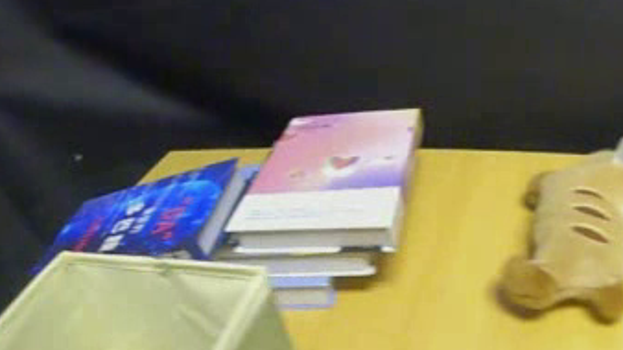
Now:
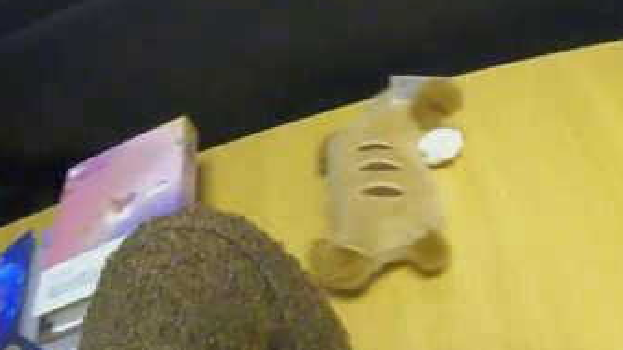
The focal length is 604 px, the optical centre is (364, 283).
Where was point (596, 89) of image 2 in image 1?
out of view
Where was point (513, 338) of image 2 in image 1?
out of view
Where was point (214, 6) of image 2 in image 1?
[484, 21]
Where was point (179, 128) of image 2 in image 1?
[412, 117]
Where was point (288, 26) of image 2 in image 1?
[541, 62]
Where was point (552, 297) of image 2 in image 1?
out of view
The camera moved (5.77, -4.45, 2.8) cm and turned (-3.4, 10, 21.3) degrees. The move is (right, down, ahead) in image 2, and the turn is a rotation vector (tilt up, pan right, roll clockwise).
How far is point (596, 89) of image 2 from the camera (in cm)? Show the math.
Match in image 1: out of view, so can't triangulate
Depth by eye ≈ 61.1 cm
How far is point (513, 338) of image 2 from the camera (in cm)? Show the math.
Match in image 1: out of view, so can't triangulate
Depth by eye ≈ 44.4 cm
